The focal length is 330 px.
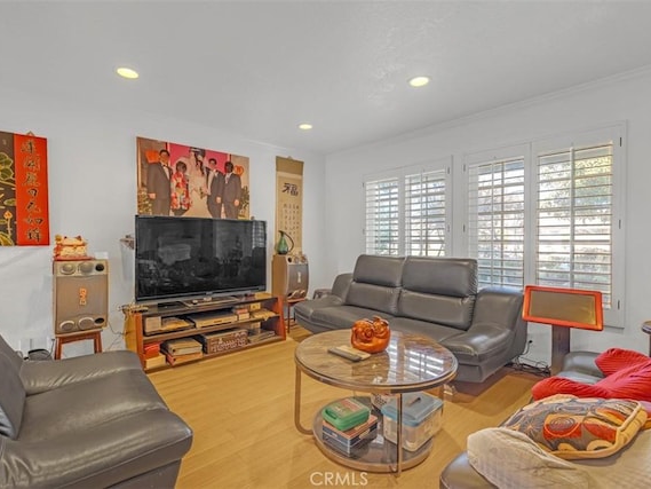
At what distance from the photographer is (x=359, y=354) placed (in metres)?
1.93

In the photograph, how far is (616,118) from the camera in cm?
267

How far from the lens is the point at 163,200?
3494 millimetres

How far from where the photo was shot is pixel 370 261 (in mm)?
3919

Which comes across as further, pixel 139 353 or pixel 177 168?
pixel 177 168

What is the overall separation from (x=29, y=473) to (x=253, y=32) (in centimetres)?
228

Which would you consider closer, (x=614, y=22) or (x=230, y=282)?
(x=614, y=22)

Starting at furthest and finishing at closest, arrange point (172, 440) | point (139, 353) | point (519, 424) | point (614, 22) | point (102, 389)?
1. point (139, 353)
2. point (614, 22)
3. point (102, 389)
4. point (172, 440)
5. point (519, 424)

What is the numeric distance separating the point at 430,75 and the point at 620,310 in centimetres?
237

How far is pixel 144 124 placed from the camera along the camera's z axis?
3391 millimetres

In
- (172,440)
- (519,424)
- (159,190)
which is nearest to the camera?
(519,424)

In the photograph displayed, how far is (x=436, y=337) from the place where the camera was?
274 centimetres

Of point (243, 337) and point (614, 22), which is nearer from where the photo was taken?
point (614, 22)

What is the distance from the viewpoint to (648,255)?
8.37 feet

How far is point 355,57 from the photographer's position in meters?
2.30

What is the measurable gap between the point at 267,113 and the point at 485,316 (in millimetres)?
2794

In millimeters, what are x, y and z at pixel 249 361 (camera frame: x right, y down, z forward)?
(-737, 1134, 3252)

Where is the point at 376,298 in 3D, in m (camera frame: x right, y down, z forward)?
(0.55, 0.58, 3.61)

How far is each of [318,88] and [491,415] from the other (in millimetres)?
2771

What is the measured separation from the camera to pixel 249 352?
3507 mm

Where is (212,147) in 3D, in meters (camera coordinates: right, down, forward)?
(-1.31, -1.12, 3.85)

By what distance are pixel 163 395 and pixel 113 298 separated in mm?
1243

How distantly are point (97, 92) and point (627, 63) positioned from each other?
13.6ft
